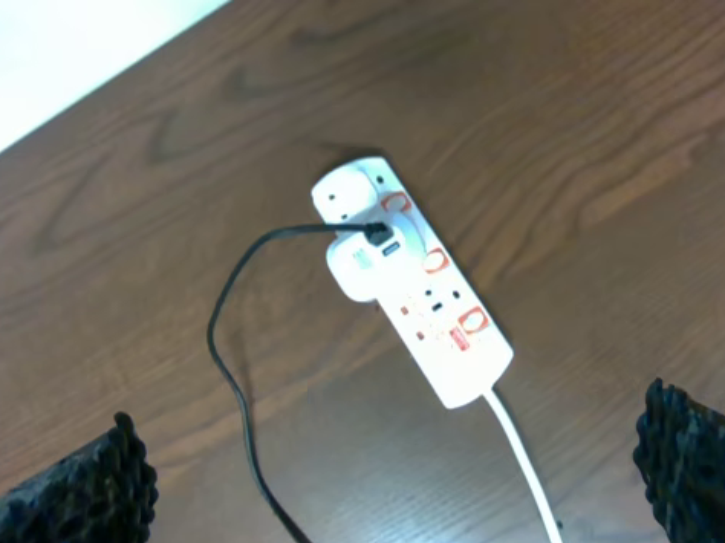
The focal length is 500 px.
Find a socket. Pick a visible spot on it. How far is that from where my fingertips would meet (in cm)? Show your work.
Where the fingertips would meet: pixel (375, 455), depth ≈ 9.5 cm
Socket: pixel (399, 273), depth ≈ 35.4 cm
Ahead = object depth - fingertip depth = 35.4 - 9.5 = 25.9 cm
Right of the fingertips ≈ 1.7 cm
Down from the fingertips ≈ -3.5 cm
Distance = √(ahead² + right² + down²) = √(25.9² + 1.7² + (-3.5)²) = 26.2 cm
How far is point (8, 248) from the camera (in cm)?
46.3
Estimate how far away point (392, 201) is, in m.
0.390
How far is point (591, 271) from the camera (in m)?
0.390
